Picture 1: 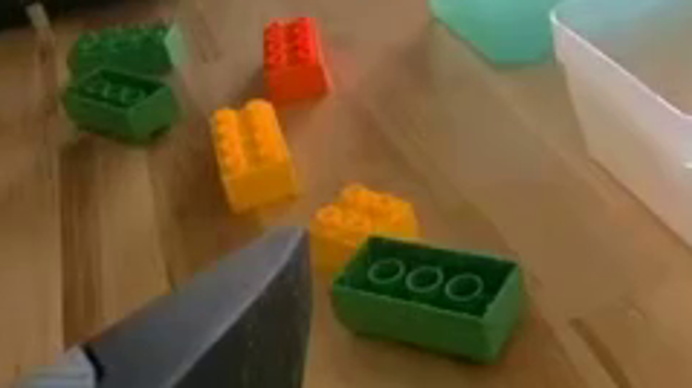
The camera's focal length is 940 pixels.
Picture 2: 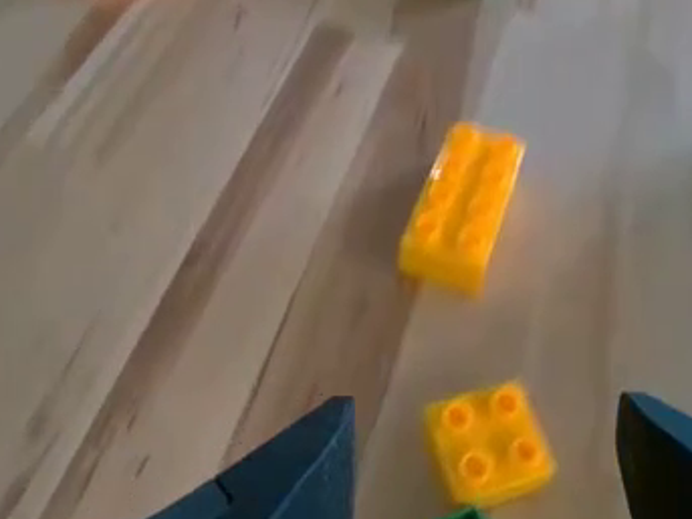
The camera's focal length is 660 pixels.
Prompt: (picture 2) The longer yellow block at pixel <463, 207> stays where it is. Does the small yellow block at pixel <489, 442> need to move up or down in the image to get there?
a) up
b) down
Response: a

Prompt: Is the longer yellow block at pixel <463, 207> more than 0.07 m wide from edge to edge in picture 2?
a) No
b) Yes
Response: a

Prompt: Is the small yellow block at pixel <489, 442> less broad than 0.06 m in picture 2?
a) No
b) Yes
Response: b

